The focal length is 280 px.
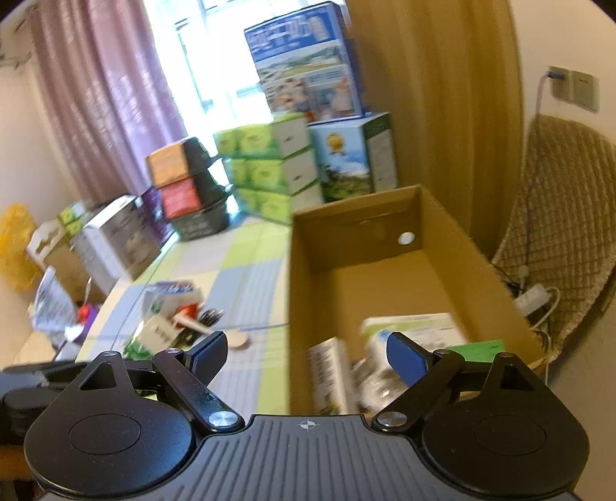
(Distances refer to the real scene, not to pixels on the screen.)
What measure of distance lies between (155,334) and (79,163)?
1.838 m

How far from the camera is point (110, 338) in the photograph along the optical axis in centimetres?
52.3

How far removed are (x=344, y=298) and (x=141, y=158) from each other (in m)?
1.604

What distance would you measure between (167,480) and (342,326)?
395 millimetres

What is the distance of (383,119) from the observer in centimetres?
56.6

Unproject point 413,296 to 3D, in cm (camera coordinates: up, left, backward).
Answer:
(-4.8, -16.4, -42.7)

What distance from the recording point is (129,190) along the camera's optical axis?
4.975ft

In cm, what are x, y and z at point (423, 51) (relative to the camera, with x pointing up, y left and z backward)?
(54.4, -29.3, -54.0)

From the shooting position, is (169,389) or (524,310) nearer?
(169,389)

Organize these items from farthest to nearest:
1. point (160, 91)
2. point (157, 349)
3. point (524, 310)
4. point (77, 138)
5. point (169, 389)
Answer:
1. point (77, 138)
2. point (160, 91)
3. point (524, 310)
4. point (157, 349)
5. point (169, 389)

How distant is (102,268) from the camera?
117.0 centimetres

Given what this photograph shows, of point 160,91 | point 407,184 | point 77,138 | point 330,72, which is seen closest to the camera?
point 330,72

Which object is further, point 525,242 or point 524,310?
point 525,242

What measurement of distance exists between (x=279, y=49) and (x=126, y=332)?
27.58 inches

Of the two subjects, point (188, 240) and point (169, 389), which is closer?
point (169, 389)

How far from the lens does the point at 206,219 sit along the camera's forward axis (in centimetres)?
70.9

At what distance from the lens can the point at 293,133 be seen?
55.4 centimetres

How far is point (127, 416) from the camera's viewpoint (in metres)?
0.050

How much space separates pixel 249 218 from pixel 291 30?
0.495 meters

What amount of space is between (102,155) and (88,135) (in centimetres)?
18.1

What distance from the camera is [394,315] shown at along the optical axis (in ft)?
1.352

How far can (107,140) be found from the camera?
133.0 centimetres

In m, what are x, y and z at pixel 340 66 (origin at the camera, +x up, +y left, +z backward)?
(0.414, -0.067, -0.493)
